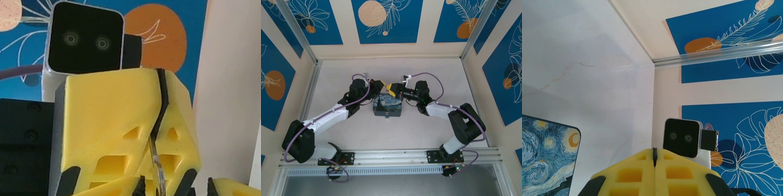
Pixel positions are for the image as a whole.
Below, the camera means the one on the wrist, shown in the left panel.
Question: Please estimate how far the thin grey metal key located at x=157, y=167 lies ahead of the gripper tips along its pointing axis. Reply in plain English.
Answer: The approach-axis offset between the TCP and the thin grey metal key located at x=157, y=167 is 11mm.

